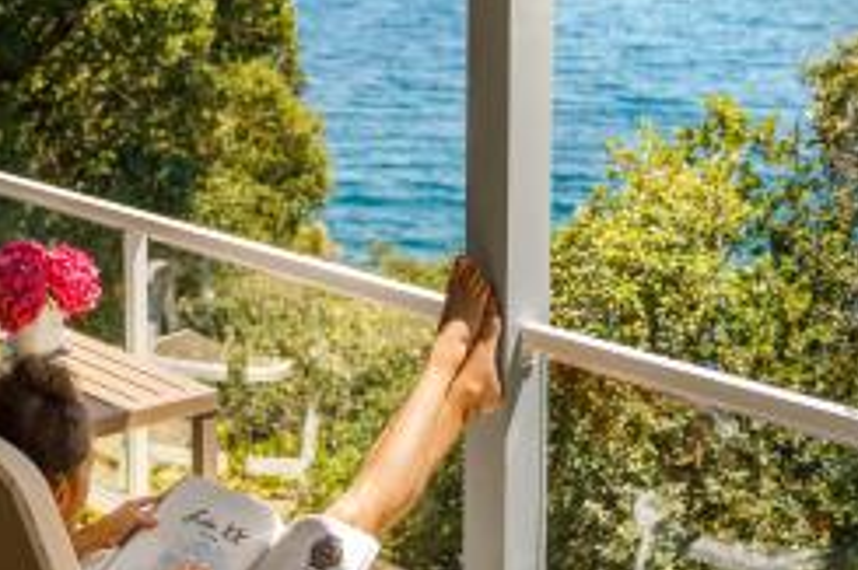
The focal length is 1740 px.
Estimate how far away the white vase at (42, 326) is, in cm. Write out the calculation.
Endpoints: (12, 338), (67, 338)
Real size ≈ 12.9 cm
Apparent size = 67 − 12 = 55 px
Distance = focal length × real size / apparent size = 1740 × 12.9 / 55 = 408.1 cm
